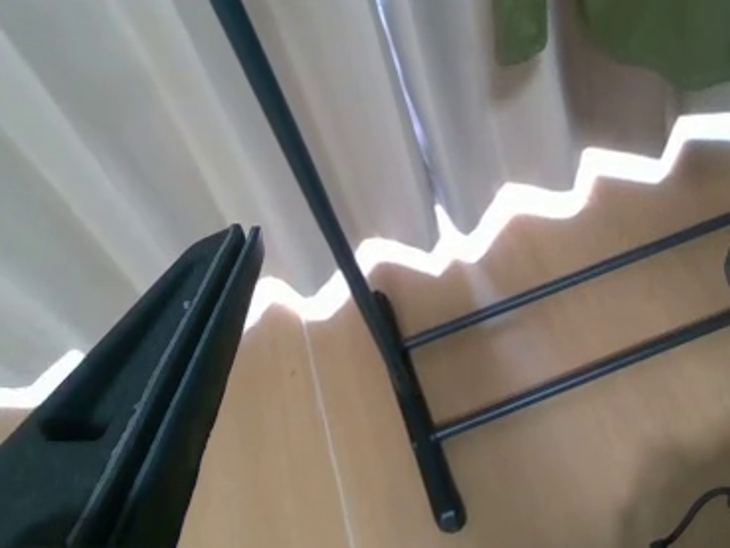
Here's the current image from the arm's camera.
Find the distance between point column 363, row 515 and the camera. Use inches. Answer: Its depth is about 35 inches.
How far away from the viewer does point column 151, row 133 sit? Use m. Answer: Close to 0.88 meters.
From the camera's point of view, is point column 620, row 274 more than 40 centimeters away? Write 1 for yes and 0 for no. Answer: 1
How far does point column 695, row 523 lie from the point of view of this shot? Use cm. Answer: Depth: 75 centimeters.
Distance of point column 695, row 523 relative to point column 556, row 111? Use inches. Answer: Estimated: 23 inches.
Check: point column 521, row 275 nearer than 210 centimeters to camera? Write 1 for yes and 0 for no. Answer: 1
